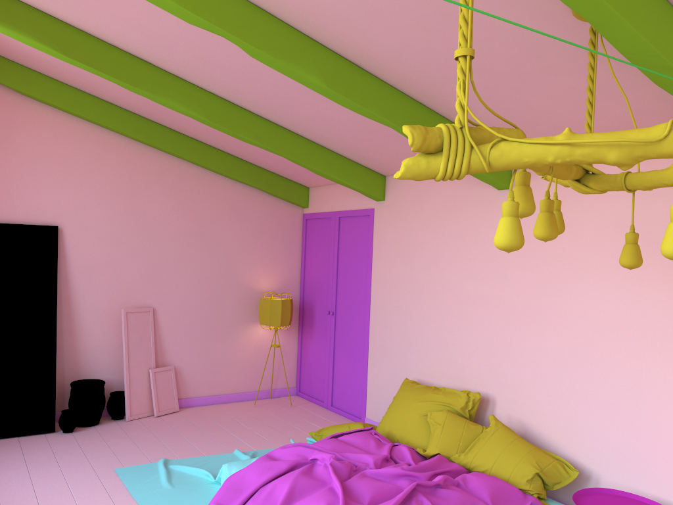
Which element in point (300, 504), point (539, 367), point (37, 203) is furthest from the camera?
point (37, 203)

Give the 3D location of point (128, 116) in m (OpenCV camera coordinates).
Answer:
(-2.42, -1.67, 6.79)

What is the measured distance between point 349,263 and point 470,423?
2821 millimetres

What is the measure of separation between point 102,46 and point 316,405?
4.99 metres

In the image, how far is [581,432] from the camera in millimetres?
4522

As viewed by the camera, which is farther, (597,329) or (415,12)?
(597,329)

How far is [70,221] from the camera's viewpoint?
21.7 feet

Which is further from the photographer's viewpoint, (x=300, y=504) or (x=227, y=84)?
(x=227, y=84)

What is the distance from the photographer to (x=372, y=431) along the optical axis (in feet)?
17.6

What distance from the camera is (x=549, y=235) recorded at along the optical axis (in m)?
2.39

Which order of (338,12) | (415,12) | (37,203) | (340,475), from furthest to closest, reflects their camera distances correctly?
(37,203) → (340,475) → (338,12) → (415,12)

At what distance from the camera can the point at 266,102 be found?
17.7 feet

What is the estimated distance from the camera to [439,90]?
14.1 ft

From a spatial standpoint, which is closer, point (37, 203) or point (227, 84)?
point (227, 84)

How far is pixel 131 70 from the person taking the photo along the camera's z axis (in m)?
5.13

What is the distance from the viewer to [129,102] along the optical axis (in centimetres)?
650

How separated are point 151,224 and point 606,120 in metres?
5.16

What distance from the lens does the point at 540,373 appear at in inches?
191

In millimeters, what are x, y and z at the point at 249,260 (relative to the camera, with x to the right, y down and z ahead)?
(-1169, 20, 7827)

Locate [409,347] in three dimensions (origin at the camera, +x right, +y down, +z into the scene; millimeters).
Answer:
(786, 946, 6251)

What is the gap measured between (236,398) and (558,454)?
4.38m

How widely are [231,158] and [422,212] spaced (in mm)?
2753

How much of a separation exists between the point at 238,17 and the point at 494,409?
3.86 m
